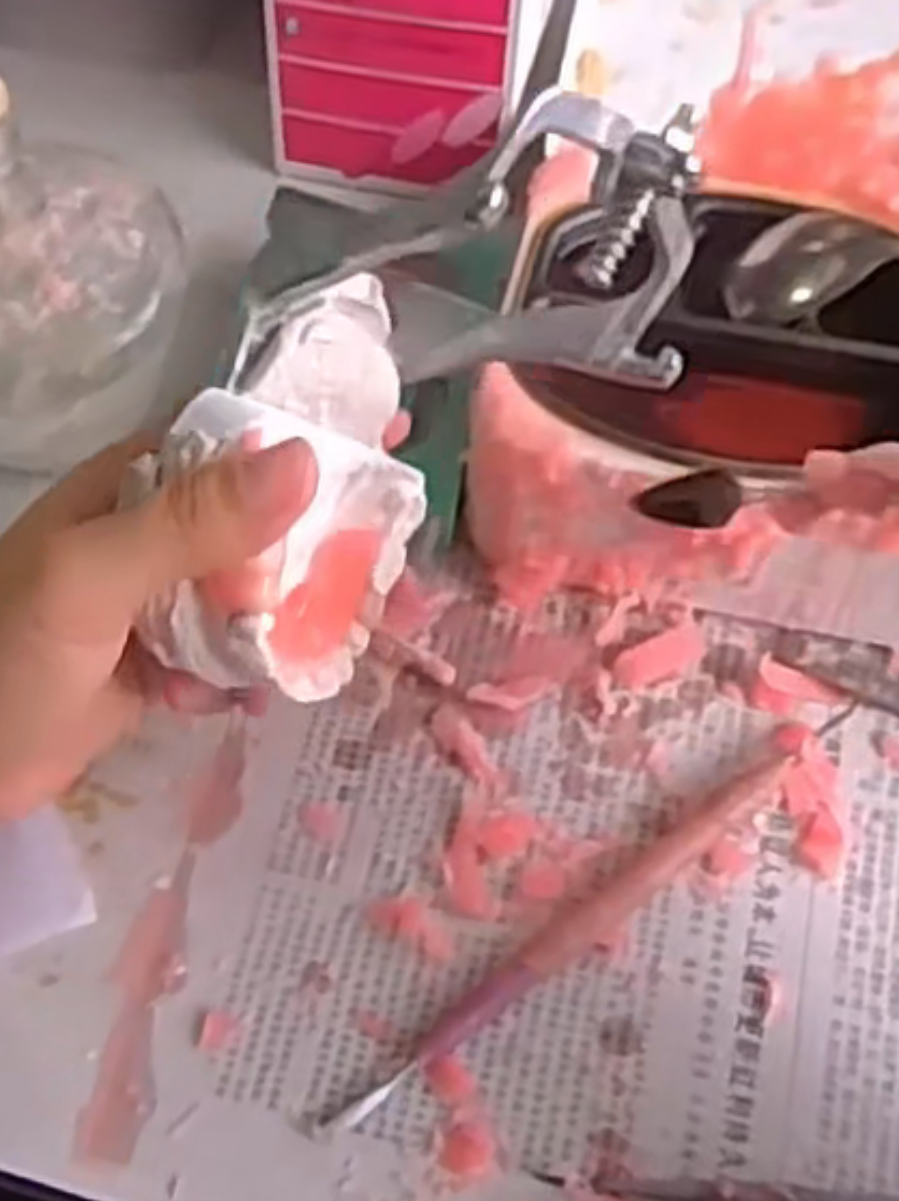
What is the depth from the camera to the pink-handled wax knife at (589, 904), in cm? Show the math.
Opposite edges: (345, 1127), (804, 730)
Actual span parallel to the image plane: about 14.7 cm
Span in pixels = sqrt((804 - 345)^2 + (1127 - 730)^2) = 607 px
Focal length: about 1360 px
Distance = focal length * actual span / span in pixels = 1360 * 14.7 / 607 = 32.9 cm
